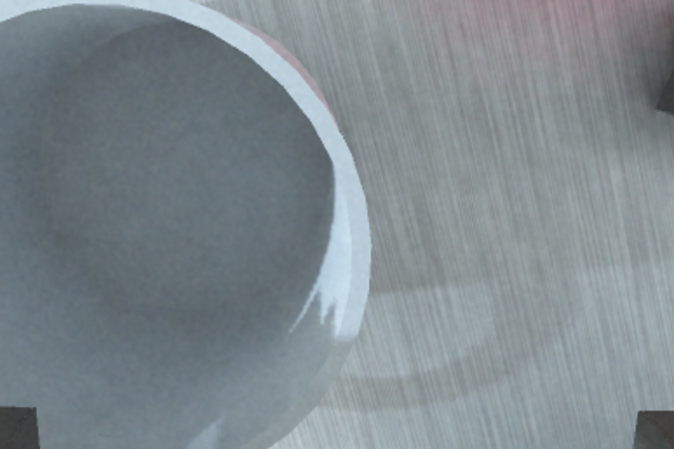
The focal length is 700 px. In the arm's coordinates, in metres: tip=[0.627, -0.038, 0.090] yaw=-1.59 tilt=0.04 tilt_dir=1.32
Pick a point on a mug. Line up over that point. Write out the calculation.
Mug: at (112, 237)
Where the gripper would land: (319, 284)
Error right in the picture ~ -0.057 m
Error up in the picture ~ 0.015 m
Picture right, in the arm's axes = (cos(yaw), sin(yaw)) = (cos(-1.59), sin(-1.59)) = (-0.019, -1.000)
Picture up, in the arm's axes = (-sin(yaw), cos(yaw)) = (1.000, -0.019)
Move = error right * picture right + error up * picture up = -0.057 * (-0.019, -1.000) + 0.015 * (1.000, -0.019) = (0.016, 0.057) m
Target = tip + move = (0.627, -0.038) + (0.016, 0.057) = (0.643, 0.019) m
Length of the move = sqrt(0.016**2 + 0.057**2) = 0.059 m
Lined up already (within 0.02 m)? 0.059 >= 0.02, so no
